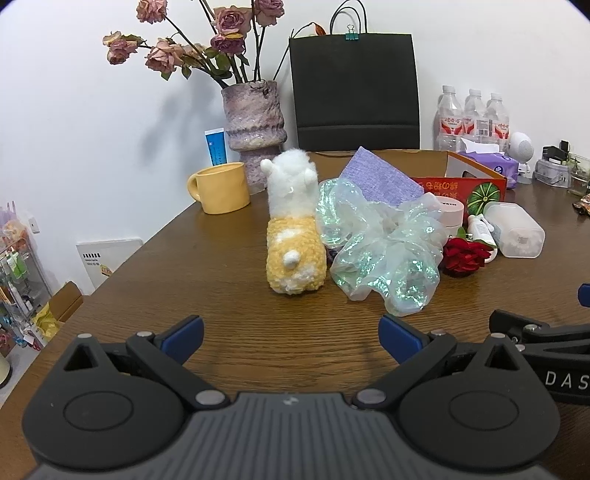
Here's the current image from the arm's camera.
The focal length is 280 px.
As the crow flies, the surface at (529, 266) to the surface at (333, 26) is 63.9 centimeters.
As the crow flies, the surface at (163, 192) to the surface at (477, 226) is 80.8 centimeters.
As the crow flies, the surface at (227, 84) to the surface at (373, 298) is 54.3 centimeters.
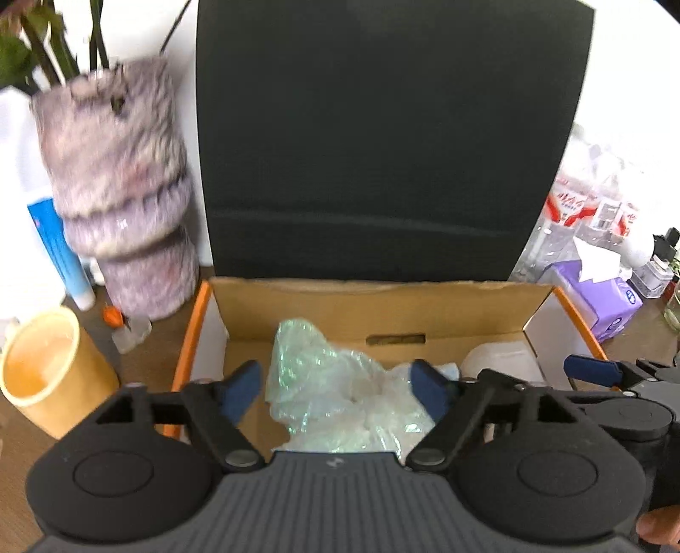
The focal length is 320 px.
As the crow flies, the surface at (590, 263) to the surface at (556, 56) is 25.3 centimeters.
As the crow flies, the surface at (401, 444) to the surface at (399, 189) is 16.7 centimeters.
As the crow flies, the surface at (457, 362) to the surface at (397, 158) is 19.4 centimeters.
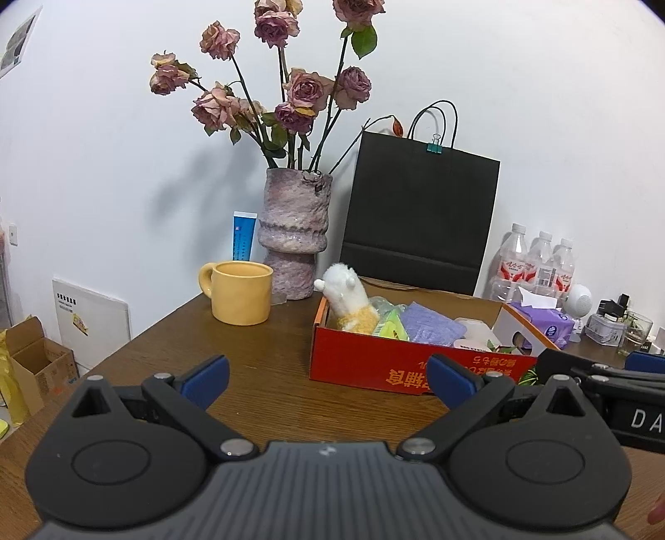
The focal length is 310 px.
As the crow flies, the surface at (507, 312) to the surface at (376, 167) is 35.2 centimeters.
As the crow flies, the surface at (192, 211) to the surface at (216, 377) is 66.9 centimeters.
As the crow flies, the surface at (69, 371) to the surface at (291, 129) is 116.0 centimeters.
